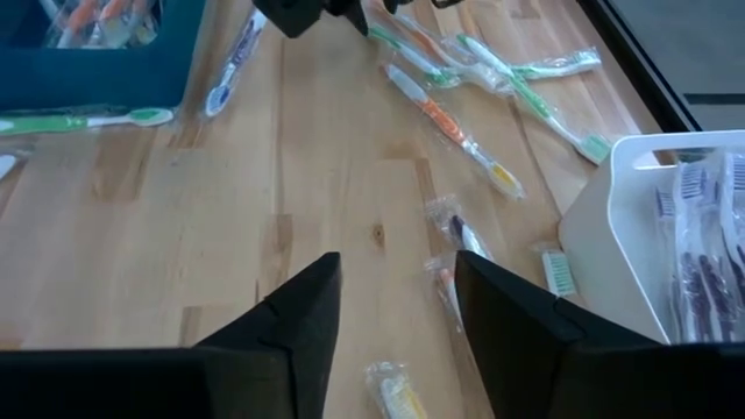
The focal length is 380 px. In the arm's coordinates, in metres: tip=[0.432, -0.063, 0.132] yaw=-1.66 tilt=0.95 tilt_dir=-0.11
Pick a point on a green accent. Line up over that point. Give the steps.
Green accent: at (27, 123)
Going straight down, the gripper lands at: (381, 368)
Gap right in the image ≈ -0.274 m
Gap up in the image ≈ 0.169 m
Image right, in the arm's axes = (cos(yaw), sin(yaw)) = (cos(-1.66), sin(-1.66)) = (-0.089, -0.996)
Image up, in the arm's axes = (-sin(yaw), cos(yaw)) = (0.996, -0.089)
Move = gap right × image right + gap up × image up = -0.274 × (-0.089, -0.996) + 0.169 × (0.996, -0.089) = (0.193, 0.258) m
Target = tip + move = (0.432, -0.063) + (0.193, 0.258) = (0.625, 0.195) m
Distance to move = √(0.193² + 0.258²) = 0.322 m
Lined up before moving (within 0.02 m)? 0.322 ≥ 0.02, so no
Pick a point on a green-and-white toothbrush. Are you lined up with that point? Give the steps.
Green-and-white toothbrush: at (590, 146)
Going straight down, the gripper lands at: (381, 368)
Gap right in the image ≈ 0.181 m
Gap up in the image ≈ 0.178 m
Image right, in the arm's axes = (cos(yaw), sin(yaw)) = (cos(-1.66), sin(-1.66)) = (-0.089, -0.996)
Image up, in the arm's axes = (-sin(yaw), cos(yaw)) = (0.996, -0.089)
Move = gap right × image right + gap up × image up = 0.181 × (-0.089, -0.996) + 0.178 × (0.996, -0.089) = (0.161, -0.196) m
Target = tip + move = (0.432, -0.063) + (0.161, -0.196) = (0.593, -0.259) m
Distance to move = √(0.161² + (-0.196)²) = 0.254 m
Lined up (within 0.02 m)? 0.254 ≥ 0.02, so no
